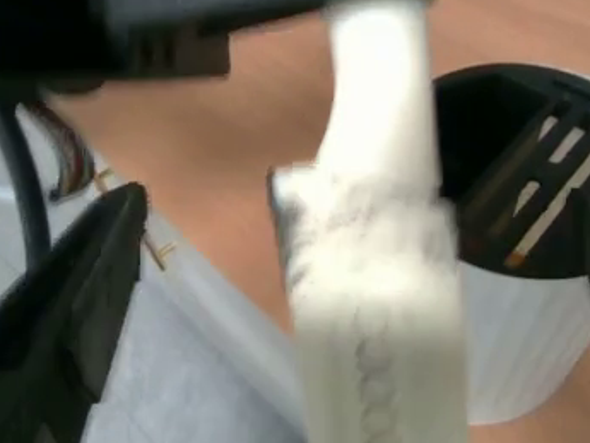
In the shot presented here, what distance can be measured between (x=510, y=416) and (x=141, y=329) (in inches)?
48.00

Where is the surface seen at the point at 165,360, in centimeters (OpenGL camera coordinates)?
(-32.4, -34.6, -140.9)

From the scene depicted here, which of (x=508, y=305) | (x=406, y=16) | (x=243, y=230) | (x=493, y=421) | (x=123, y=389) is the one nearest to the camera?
(x=406, y=16)

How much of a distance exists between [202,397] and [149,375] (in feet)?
0.51

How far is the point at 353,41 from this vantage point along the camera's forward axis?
5.05 inches

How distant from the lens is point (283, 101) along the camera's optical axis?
667 millimetres

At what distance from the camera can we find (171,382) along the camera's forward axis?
1372 millimetres

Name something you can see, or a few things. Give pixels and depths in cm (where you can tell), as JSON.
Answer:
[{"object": "white utensil", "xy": [370, 336]}, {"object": "holder", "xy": [544, 336], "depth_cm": 29.5}]

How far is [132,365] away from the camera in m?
1.41

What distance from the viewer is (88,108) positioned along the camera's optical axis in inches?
27.70

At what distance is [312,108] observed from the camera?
2.145 feet

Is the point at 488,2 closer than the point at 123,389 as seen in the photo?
Yes

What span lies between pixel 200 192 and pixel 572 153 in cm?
38.5

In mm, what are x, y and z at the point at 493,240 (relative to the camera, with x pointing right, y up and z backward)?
(97, -9, -270)

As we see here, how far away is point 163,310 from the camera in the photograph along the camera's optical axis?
148.1cm

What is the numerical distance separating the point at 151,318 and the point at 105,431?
0.964 ft

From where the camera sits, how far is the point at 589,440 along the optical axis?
396mm

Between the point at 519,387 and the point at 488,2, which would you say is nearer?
the point at 519,387
